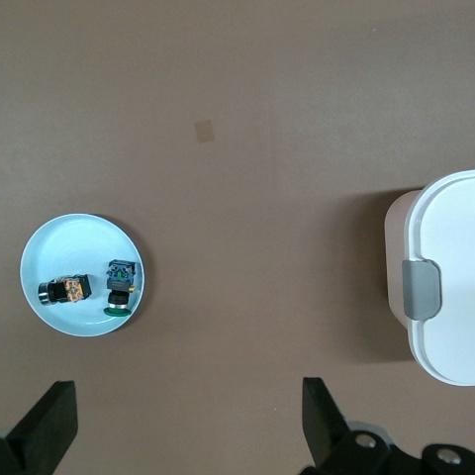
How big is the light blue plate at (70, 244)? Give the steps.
Physical span ≈ 18.5 cm
Edge pixels: (20, 275), (143, 275)
Span in the image = 143 - 20 = 123 px
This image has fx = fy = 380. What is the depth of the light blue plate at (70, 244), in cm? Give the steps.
Depth = focal length * physical span / span in the image = 380 * 18.5 / 123 = 57.2 cm
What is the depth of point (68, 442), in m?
0.142
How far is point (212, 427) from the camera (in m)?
0.600
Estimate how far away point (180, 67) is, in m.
0.530
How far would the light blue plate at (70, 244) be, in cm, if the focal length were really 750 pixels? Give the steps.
Depth = focal length * physical span / span in the image = 750 * 18.5 / 123 = 112.8 cm
